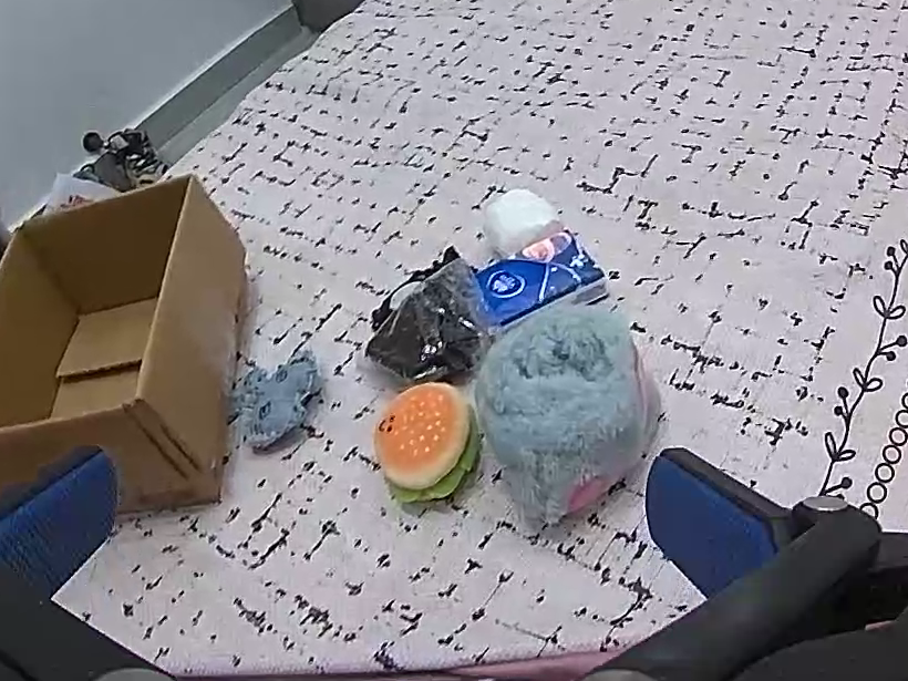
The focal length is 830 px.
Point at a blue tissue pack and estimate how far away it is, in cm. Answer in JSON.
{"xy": [540, 285], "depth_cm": 44.9}
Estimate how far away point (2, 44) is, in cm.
143.1
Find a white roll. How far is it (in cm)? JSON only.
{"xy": [518, 222], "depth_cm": 48.6}
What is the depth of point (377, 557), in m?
0.377
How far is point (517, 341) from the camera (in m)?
0.364
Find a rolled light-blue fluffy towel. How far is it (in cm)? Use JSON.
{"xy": [566, 410], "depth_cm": 33.1}
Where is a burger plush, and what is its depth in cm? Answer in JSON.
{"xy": [427, 440], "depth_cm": 38.2}
